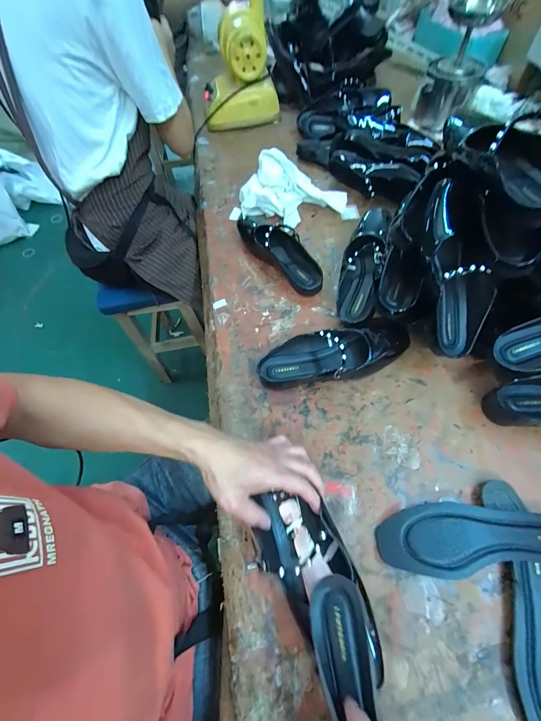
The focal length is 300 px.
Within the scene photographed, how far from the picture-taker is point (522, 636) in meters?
0.322

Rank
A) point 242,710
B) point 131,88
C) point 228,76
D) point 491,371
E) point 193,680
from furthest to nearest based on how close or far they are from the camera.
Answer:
1. point 228,76
2. point 131,88
3. point 491,371
4. point 193,680
5. point 242,710

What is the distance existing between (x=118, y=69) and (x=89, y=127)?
4.24 inches

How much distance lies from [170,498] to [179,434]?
0.208m

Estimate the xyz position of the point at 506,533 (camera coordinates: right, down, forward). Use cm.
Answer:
(28.1, 20.6, 35.8)

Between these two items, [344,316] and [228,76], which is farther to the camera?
[228,76]

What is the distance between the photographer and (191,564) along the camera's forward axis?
16.96 inches

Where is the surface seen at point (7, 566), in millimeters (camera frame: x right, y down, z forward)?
(-190, 149, 217)

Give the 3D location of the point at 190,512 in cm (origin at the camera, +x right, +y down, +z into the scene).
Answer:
(-13.1, 24.8, 48.9)

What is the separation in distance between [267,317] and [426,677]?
1.657ft

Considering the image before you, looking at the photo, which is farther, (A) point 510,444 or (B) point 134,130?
(B) point 134,130

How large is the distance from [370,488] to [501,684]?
214 millimetres

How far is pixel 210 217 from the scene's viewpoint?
2.332 feet

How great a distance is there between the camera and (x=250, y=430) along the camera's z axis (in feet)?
1.482

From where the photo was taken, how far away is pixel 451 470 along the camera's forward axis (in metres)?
0.412

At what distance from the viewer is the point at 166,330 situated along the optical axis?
144.2 centimetres

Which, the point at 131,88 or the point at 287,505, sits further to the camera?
the point at 131,88

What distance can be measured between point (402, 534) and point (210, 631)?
288 mm

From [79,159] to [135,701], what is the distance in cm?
79.7

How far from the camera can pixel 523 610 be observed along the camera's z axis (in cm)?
33.1

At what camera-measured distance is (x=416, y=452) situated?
0.424 m

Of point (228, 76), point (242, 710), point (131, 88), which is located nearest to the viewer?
point (242, 710)

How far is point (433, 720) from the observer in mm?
299
